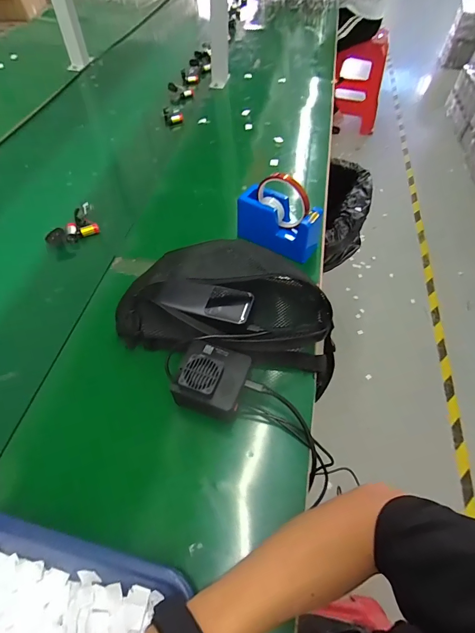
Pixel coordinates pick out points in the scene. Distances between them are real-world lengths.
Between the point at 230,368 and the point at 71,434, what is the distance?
42.3 cm

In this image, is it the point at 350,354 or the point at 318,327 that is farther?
the point at 350,354

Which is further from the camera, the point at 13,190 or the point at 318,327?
the point at 13,190

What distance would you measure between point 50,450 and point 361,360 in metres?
1.136

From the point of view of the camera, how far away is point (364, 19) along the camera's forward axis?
1.832 metres

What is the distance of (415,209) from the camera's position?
1.775 metres

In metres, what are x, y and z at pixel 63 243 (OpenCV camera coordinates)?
(-0.299, -0.124, 0.591)

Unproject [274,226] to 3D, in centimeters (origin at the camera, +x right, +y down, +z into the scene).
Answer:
(5.9, -14.3, 54.5)

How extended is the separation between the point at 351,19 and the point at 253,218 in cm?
197.6

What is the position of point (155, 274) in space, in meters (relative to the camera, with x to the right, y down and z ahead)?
(-0.108, -0.056, 0.457)

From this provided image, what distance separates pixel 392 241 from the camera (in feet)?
5.334

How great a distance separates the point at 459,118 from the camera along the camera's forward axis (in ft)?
7.248

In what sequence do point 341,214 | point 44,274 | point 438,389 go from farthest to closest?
1. point 438,389
2. point 341,214
3. point 44,274

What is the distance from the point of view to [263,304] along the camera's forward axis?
516 mm

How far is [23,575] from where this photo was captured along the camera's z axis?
0.316 metres

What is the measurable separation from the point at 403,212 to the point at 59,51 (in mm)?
1541

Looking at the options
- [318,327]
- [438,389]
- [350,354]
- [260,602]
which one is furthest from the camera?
[350,354]

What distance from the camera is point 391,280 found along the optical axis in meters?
1.557

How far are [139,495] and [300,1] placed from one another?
6.202 feet

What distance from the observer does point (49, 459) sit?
613 mm

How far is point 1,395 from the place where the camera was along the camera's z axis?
55.3 cm

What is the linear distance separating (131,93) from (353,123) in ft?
5.620
